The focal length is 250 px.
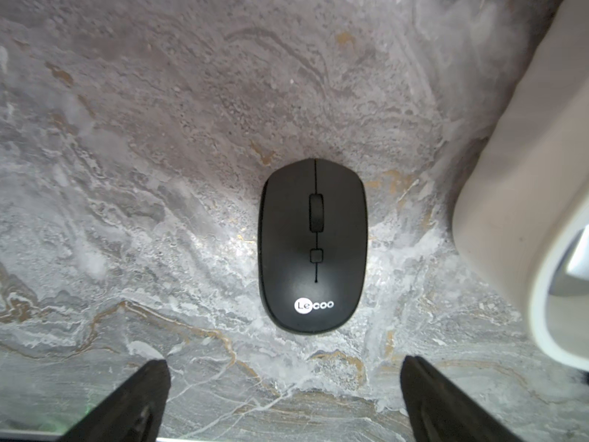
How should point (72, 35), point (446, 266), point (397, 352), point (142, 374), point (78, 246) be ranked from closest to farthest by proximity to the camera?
1. point (142, 374)
2. point (72, 35)
3. point (78, 246)
4. point (446, 266)
5. point (397, 352)

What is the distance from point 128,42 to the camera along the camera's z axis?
0.350ft

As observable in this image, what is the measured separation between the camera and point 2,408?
0.555 feet

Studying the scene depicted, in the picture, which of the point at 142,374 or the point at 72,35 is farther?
the point at 72,35

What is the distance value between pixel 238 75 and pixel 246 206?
0.198 feet

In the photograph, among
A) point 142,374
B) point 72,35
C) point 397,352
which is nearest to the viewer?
point 142,374

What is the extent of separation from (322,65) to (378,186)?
0.214 ft

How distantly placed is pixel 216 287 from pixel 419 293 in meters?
0.134

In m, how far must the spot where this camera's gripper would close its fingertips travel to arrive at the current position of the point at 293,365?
0.099

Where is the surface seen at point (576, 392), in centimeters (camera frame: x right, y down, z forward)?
(24.7, 14.0, 22.4)

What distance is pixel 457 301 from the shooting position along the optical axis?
0.175m

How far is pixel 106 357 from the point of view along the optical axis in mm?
162

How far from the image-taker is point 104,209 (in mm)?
129

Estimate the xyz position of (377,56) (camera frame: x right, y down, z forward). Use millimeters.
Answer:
(39, -72, 119)

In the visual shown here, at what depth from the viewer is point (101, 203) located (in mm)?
128

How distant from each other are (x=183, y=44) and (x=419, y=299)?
19.2cm

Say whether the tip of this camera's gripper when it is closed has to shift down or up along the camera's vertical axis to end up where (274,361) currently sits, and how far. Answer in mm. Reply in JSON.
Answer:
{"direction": "down", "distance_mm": 43}

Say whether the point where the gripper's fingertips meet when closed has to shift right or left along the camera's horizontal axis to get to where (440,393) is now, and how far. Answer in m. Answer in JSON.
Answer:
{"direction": "right", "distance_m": 0.047}

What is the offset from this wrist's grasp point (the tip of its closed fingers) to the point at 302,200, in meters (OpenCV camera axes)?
(0.007, -0.061, 0.025)

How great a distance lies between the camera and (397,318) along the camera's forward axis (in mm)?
175

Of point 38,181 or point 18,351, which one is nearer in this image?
point 38,181

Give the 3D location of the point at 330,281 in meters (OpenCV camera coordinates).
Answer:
(0.018, 0.029, 0.126)

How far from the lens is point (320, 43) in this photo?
115mm

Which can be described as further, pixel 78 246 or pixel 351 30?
pixel 78 246

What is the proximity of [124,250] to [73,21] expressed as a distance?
4.01 inches

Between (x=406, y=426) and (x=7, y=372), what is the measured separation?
0.311 m

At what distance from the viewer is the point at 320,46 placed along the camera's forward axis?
115 millimetres
